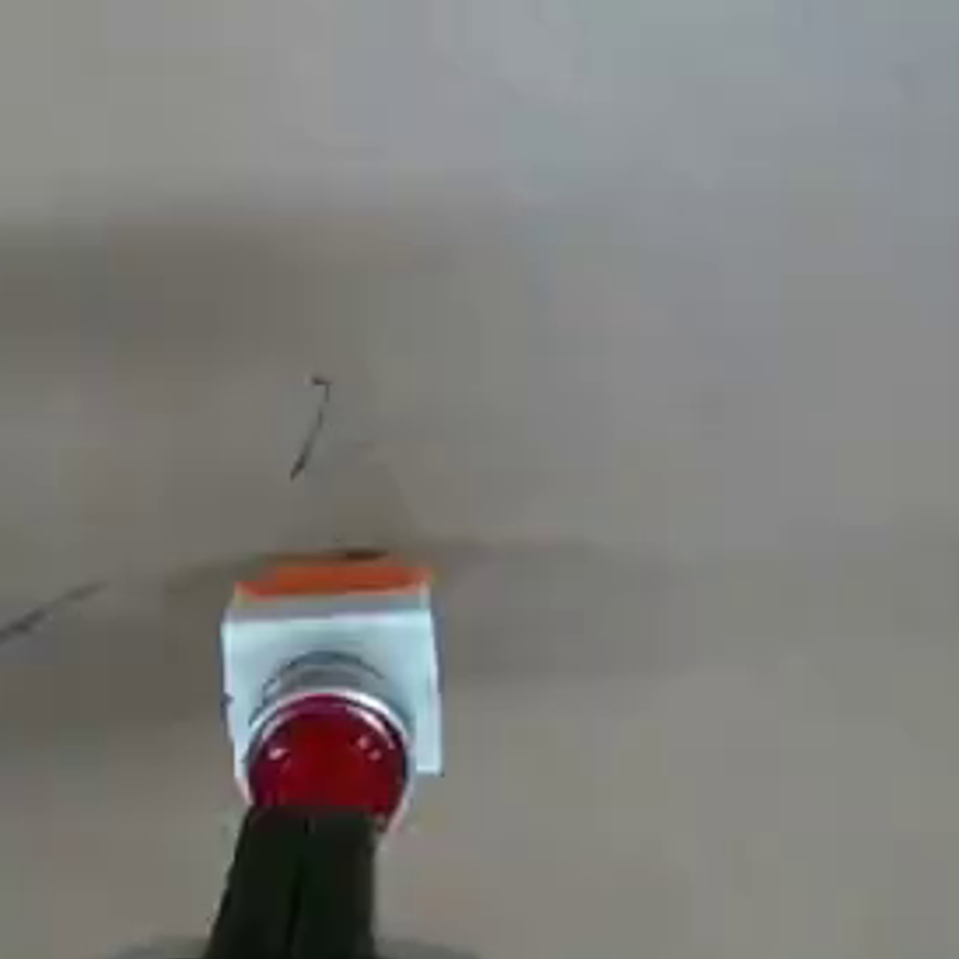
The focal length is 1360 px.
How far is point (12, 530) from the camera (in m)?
0.28
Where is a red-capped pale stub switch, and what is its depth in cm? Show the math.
Pixel: (330, 638)
Endpoints: (225, 689), (435, 689)
Apparent size = 435 - 225 = 210 px
Physical size ≈ 3.6 cm
Depth = focal length * physical size / apparent size = 1360 * 3.6 / 210 = 23.3 cm
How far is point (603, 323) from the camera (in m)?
0.27
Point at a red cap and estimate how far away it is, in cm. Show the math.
Pixel: (330, 754)
Endpoints: (256, 743), (408, 764)
Apparent size = sqrt((408 - 256)^2 + (764 - 743)^2) = 153 px
Physical size ≈ 2.4 cm
Depth = focal length * physical size / apparent size = 1360 * 2.4 / 153 = 21.3 cm
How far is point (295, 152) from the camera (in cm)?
26.4
